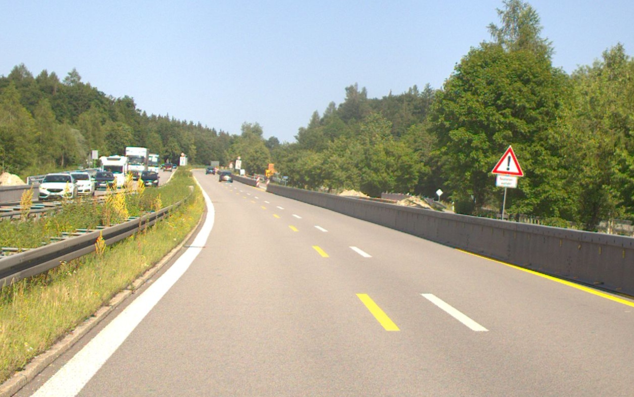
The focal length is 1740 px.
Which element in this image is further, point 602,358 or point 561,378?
point 602,358

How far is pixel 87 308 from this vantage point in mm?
17746

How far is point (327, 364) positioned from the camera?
48.2 ft

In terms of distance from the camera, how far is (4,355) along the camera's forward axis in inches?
518

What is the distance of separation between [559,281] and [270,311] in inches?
293

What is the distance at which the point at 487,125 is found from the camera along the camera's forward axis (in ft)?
258

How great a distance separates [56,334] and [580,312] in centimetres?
769

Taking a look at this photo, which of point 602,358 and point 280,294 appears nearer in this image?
point 602,358

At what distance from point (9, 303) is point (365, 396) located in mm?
5422

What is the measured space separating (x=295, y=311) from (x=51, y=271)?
2.96 metres

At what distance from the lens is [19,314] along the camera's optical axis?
1469 cm

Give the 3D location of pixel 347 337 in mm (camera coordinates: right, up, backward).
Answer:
(303, -1363, -17191)

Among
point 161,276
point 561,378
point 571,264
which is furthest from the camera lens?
point 571,264

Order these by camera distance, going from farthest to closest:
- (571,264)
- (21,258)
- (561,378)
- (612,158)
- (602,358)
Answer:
(612,158) → (571,264) → (21,258) → (602,358) → (561,378)

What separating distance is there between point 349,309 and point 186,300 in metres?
2.54

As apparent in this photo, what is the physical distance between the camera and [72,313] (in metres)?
17.0

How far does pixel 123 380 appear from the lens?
13399 mm

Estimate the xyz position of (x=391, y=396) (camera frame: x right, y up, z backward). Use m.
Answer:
(0.53, -1.40, -12.45)

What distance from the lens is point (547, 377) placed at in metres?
13.7

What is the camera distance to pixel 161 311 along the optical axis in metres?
20.1

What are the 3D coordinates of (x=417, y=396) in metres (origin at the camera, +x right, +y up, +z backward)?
(0.72, -1.41, -12.45)

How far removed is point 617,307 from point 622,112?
123 feet

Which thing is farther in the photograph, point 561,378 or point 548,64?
point 548,64
